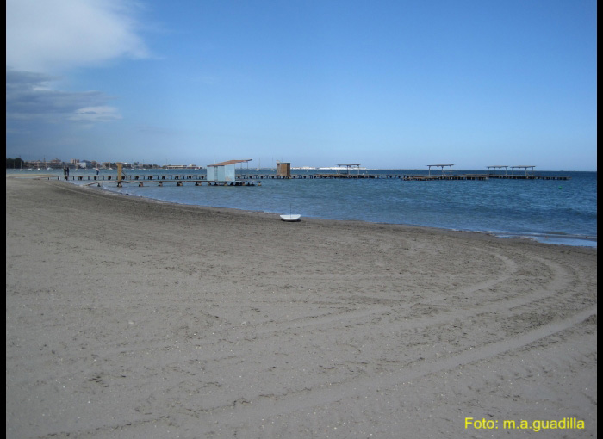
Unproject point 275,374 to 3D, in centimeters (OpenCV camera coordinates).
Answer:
(-20, 116, 342)

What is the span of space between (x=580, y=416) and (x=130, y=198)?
25.1 metres

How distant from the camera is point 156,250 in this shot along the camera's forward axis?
314 inches

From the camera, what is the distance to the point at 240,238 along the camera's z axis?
10.2 meters

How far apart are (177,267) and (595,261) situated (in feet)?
25.7

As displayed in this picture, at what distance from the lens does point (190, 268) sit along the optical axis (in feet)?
21.7

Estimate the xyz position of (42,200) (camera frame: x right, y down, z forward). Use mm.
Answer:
(-10370, -742, 18344)

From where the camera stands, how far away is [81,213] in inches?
544

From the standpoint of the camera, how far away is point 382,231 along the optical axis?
513 inches

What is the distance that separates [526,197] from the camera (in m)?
38.6

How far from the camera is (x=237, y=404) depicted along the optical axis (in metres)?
3.01

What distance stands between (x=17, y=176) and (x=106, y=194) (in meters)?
29.1

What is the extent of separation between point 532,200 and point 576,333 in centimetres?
3387

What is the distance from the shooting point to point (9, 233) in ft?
28.3

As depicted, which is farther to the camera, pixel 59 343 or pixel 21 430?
pixel 59 343

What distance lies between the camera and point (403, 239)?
11125mm

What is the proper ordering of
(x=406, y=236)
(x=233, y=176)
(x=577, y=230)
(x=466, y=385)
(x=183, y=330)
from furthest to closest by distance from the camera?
(x=233, y=176), (x=577, y=230), (x=406, y=236), (x=183, y=330), (x=466, y=385)

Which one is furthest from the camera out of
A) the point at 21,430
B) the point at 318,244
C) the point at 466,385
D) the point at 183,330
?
the point at 318,244

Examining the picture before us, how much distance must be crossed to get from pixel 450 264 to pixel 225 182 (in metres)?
40.5

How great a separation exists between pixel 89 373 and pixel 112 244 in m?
5.41

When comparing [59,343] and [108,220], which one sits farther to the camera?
[108,220]

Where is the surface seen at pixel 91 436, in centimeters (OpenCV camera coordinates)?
(-121, 125, 263)
